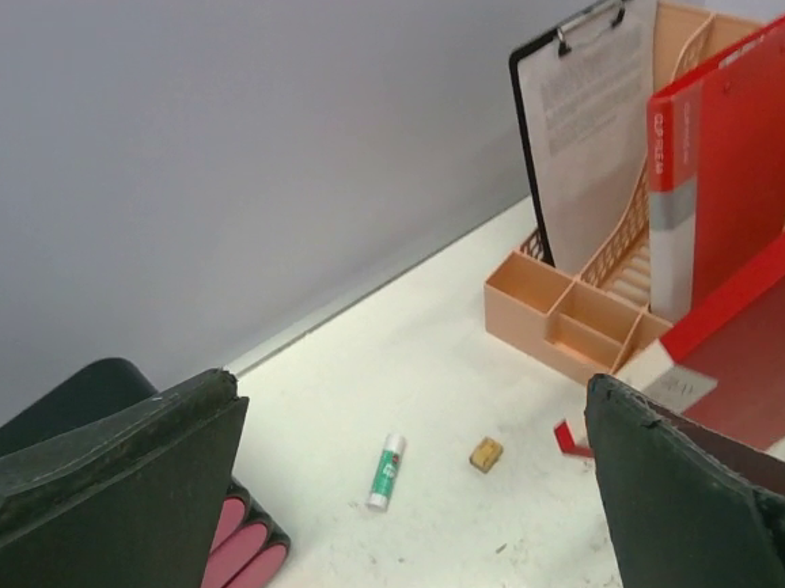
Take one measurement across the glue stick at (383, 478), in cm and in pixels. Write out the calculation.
Actual size ≈ 8.0 cm
Edges: (375, 508), (397, 435)
Size in the image = sqrt((397 - 375)^2 + (508 - 435)^2) = 76 px
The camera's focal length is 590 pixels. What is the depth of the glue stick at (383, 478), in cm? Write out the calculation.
Depth = focal length * actual size / size in the image = 590 * 8.0 / 76 = 62.1 cm
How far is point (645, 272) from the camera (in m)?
0.763
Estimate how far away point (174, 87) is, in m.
0.510
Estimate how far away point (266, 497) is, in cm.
62.8
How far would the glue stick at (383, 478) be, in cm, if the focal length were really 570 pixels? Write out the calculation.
Depth = focal length * actual size / size in the image = 570 * 8.0 / 76 = 60.0 cm
